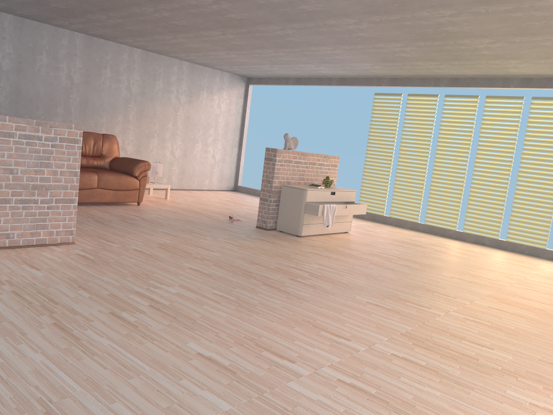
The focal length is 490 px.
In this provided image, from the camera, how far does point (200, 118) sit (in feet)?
32.2

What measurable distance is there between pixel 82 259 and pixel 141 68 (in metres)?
5.57

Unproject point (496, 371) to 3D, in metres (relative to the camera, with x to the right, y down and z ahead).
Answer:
(1.22, 0.91, 2.72)

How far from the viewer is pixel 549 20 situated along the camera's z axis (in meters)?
4.31

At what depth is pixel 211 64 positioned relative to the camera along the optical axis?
9.34 meters

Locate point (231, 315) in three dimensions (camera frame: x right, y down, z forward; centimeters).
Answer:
(-28, 68, 308)

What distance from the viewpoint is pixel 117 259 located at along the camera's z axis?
4065mm

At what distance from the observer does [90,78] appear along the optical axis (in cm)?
799

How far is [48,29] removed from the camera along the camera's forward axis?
7.38m

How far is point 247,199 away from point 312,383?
7.32 metres

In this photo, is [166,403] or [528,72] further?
[528,72]

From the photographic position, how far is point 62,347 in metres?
2.36

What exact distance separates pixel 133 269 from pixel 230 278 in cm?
75

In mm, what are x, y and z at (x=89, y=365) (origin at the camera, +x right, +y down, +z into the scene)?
(-846, 714, 2219)

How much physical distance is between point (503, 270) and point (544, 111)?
264 cm

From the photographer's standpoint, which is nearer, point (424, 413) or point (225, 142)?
point (424, 413)

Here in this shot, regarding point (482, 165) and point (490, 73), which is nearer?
point (490, 73)

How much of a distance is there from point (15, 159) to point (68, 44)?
4.48 meters

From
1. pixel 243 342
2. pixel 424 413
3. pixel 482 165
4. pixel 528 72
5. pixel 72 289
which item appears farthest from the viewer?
pixel 482 165

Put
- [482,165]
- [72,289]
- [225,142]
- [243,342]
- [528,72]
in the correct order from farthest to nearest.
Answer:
[225,142] → [482,165] → [528,72] → [72,289] → [243,342]

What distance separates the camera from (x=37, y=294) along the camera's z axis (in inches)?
119

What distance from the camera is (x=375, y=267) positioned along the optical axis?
4.93 m

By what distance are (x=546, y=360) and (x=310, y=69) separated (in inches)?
255
